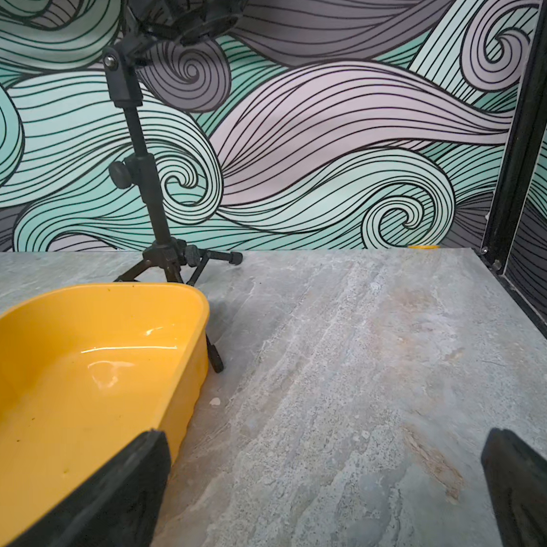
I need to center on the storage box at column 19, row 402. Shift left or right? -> left
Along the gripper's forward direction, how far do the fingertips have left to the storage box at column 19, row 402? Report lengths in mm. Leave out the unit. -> 116
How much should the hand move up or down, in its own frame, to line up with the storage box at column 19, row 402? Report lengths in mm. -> down: 115
